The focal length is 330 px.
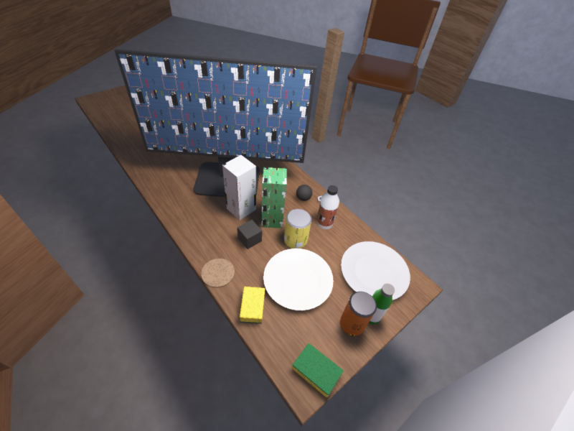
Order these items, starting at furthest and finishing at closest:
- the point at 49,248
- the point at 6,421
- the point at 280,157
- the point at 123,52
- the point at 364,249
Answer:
the point at 49,248 → the point at 6,421 → the point at 280,157 → the point at 364,249 → the point at 123,52

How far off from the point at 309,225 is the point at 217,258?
0.945 feet

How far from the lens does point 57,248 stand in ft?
5.44

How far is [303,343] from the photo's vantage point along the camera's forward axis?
0.82m

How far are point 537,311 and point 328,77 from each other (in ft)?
5.59

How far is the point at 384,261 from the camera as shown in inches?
39.14

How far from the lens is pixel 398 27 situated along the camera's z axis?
2185 mm

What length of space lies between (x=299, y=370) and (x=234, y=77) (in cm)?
76.3

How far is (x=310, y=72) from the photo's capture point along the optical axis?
2.861ft

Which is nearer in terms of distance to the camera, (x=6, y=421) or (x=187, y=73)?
(x=187, y=73)

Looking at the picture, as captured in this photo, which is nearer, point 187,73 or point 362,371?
point 187,73

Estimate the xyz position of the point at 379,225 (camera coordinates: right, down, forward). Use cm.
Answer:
(54.4, 6.1, 191.2)

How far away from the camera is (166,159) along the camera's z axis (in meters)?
1.23

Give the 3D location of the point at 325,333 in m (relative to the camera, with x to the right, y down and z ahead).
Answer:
(0.099, 0.303, 0.838)

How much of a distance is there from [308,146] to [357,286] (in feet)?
5.24

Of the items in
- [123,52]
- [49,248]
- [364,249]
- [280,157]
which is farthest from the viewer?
[49,248]

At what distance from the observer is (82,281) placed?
155.1cm

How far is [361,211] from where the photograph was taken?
197.7cm

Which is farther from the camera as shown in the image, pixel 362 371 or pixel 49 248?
pixel 49 248

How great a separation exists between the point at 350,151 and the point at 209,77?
1.61 m

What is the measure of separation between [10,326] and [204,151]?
0.99 m

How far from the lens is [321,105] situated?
2197 millimetres

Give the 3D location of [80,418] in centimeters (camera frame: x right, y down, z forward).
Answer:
(-76.0, 74.4, 119.8)
